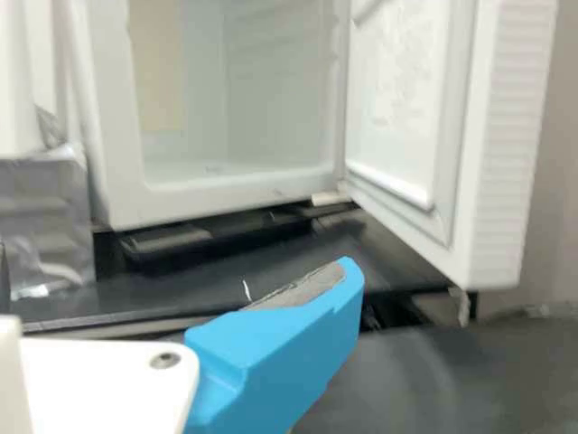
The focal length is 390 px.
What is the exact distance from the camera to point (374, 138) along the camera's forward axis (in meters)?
0.420

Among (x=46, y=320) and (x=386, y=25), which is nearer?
(x=46, y=320)

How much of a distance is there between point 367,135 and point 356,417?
0.321 m

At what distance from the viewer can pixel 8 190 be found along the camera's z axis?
31.2cm

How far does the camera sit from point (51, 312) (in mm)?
308

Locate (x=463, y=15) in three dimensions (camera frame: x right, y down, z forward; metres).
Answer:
(0.104, -0.122, 0.242)

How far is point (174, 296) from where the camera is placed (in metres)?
0.328

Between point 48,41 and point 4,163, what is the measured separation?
6.46 inches

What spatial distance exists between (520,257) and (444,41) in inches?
5.90

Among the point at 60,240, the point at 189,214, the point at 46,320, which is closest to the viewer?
the point at 46,320

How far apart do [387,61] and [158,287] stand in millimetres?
295

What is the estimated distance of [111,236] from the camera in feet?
1.331

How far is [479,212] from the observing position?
24.0 centimetres

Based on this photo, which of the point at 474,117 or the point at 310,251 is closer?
the point at 474,117

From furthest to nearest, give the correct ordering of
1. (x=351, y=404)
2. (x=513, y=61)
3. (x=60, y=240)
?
(x=60, y=240), (x=513, y=61), (x=351, y=404)

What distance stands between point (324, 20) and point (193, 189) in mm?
292

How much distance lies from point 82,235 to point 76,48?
0.165 metres

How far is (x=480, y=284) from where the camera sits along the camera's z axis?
9.79 inches

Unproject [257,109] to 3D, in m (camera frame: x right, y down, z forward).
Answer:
(-0.058, -0.177, 0.652)

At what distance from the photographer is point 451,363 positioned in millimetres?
225

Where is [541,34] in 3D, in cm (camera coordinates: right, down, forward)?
(13.7, -10.1, 22.0)

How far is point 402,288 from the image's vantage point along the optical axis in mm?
338

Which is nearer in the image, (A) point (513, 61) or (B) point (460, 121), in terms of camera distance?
(A) point (513, 61)
